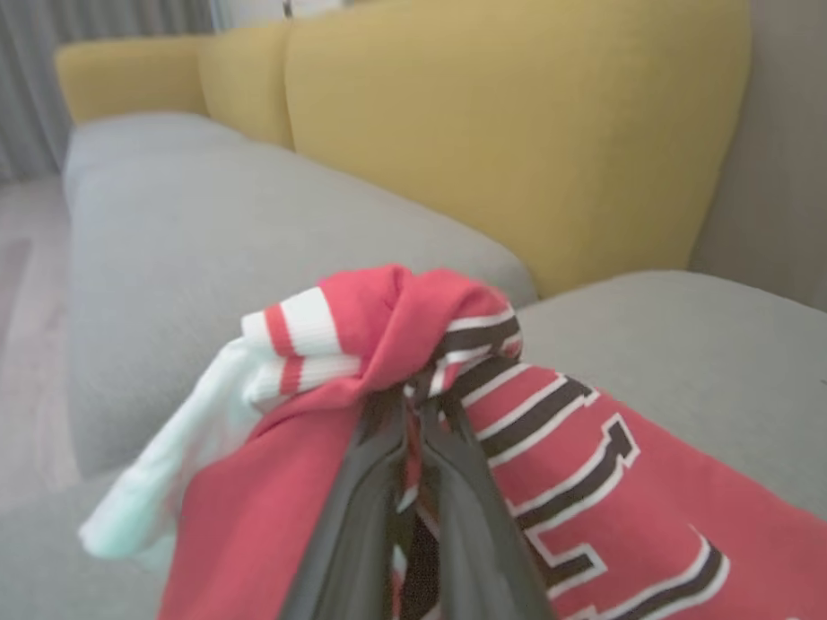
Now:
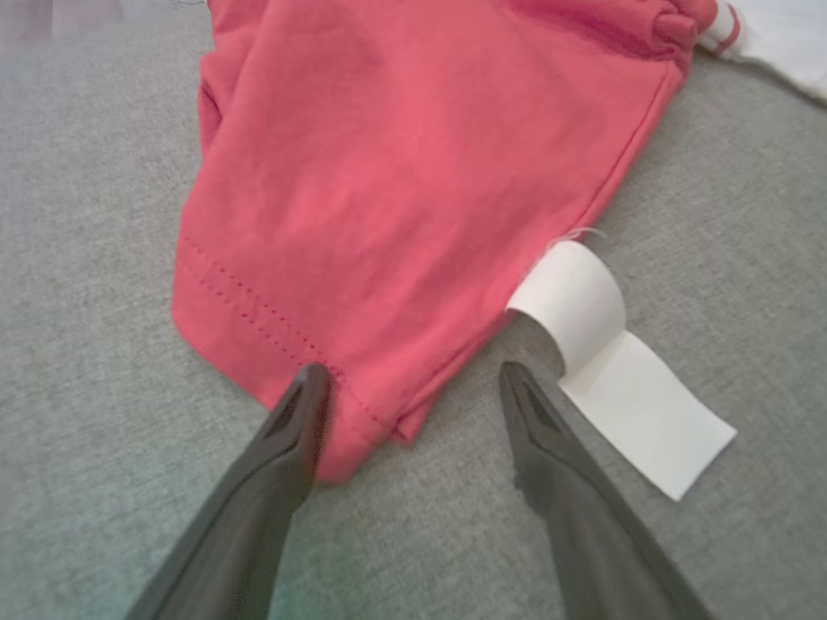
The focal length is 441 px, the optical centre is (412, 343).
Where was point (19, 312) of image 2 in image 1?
out of view
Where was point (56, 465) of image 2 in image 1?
out of view
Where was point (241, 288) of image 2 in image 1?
out of view
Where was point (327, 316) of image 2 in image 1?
out of view
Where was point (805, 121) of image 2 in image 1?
out of view
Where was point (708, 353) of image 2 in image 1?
out of view
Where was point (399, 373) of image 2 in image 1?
out of view
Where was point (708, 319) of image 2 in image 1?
out of view
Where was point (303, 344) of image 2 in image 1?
out of view
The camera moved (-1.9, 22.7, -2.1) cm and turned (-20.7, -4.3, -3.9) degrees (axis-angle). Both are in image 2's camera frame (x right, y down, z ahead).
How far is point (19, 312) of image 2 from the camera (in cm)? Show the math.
In image 1: out of view, so can't triangulate
Depth ≈ 11.2 cm
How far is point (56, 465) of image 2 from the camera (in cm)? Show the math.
In image 1: out of view, so can't triangulate
Depth ≈ 9.2 cm
